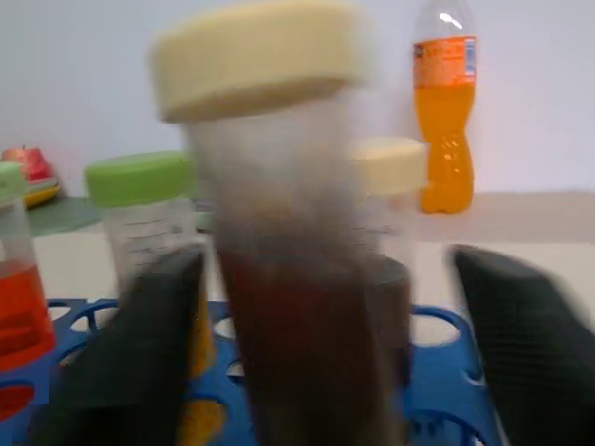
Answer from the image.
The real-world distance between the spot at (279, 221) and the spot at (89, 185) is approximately 9.2 centimetres.
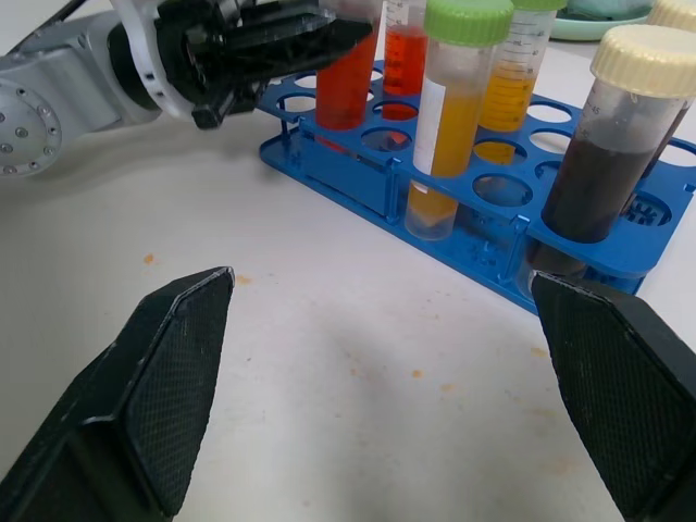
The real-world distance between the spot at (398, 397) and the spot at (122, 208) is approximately 20.4 centimetres.
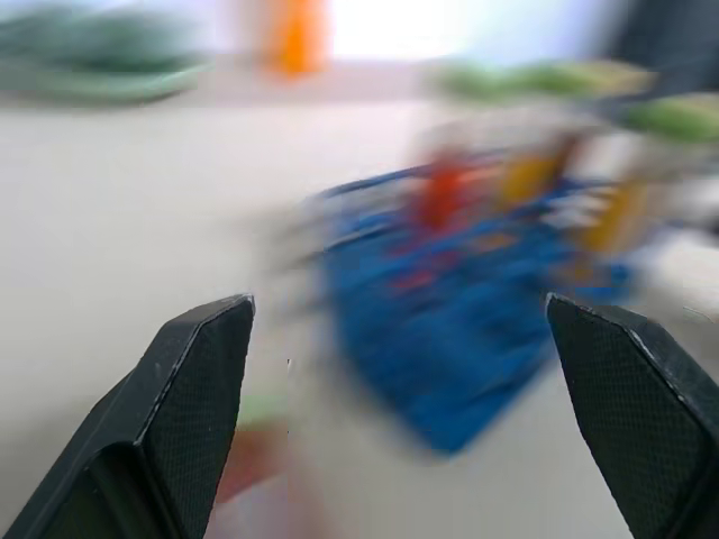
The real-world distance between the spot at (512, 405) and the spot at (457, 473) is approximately 4.8 centimetres.
